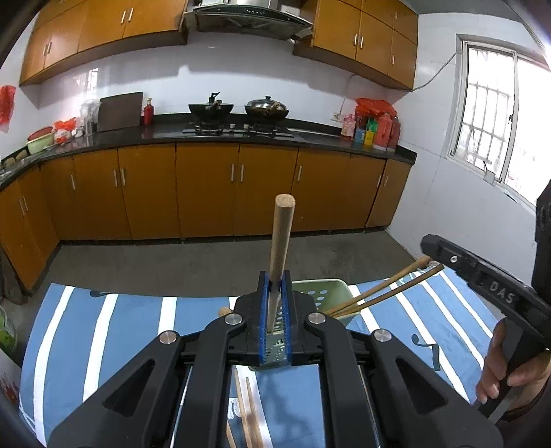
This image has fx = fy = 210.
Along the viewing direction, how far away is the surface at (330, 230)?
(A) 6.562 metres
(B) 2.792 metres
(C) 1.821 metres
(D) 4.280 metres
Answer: C
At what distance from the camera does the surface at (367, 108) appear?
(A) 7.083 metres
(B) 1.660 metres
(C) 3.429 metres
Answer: B
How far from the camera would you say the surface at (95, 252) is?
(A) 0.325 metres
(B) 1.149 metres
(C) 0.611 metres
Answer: B
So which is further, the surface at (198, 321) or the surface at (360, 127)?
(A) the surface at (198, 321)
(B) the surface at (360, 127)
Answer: B
